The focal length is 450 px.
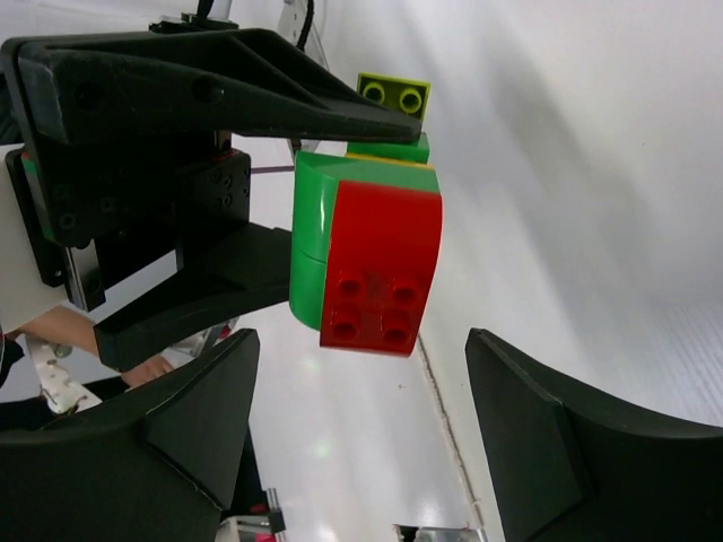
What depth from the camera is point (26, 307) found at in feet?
0.49

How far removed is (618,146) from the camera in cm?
22.8

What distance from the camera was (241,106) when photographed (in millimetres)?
144

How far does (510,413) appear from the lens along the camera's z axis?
0.11 m

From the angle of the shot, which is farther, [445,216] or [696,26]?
[445,216]

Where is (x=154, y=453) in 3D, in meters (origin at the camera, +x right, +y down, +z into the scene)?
(-0.037, 0.031, 0.076)

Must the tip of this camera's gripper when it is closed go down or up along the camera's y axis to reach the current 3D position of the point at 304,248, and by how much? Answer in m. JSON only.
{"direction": "up", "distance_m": 0.031}

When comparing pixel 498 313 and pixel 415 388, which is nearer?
pixel 498 313

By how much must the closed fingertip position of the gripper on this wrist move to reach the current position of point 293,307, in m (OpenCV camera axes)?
(-0.026, -0.010, 0.022)

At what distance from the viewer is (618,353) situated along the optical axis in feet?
0.78

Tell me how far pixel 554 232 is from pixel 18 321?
26.0cm

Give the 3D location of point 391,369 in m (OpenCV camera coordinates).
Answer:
(0.021, 0.088, 0.422)

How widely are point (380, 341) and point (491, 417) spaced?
0.139 feet

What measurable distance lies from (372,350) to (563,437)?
80 mm

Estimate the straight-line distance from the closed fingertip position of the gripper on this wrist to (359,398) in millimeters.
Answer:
348

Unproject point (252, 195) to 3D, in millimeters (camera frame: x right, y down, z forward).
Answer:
(-195, -134, 740)

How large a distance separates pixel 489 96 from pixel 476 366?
224mm

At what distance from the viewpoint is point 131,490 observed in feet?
0.23

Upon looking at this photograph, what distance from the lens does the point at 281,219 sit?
63.3cm

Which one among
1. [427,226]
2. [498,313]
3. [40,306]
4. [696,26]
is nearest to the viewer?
[427,226]

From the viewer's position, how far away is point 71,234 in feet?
0.46

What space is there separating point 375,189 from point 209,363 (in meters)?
0.07

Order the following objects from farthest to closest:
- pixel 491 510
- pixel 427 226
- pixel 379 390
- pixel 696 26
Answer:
1. pixel 379 390
2. pixel 491 510
3. pixel 696 26
4. pixel 427 226

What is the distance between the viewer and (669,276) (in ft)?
0.70

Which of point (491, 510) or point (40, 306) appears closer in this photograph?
point (40, 306)

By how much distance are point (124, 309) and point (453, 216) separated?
239 millimetres

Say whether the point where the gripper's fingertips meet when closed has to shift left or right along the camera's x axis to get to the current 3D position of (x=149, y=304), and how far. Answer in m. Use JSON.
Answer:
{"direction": "left", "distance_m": 0.084}
